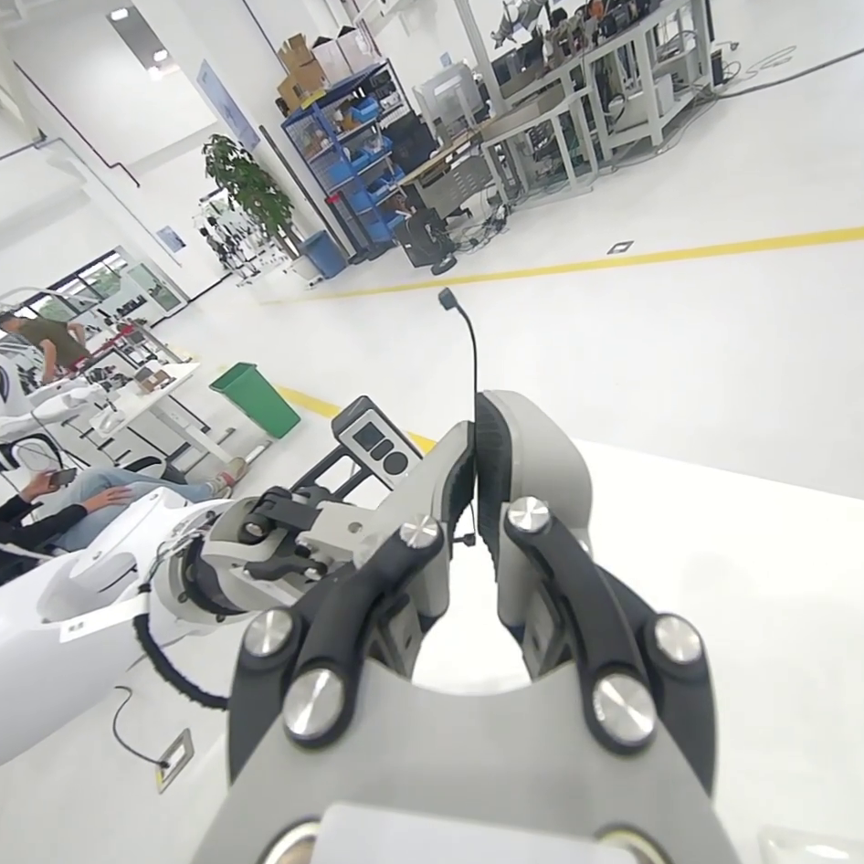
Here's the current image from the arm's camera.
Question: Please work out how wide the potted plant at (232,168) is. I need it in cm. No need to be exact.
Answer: 52 cm

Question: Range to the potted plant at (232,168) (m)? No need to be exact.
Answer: About 4.45 m.

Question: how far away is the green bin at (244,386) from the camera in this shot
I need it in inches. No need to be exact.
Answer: That's 93 in.

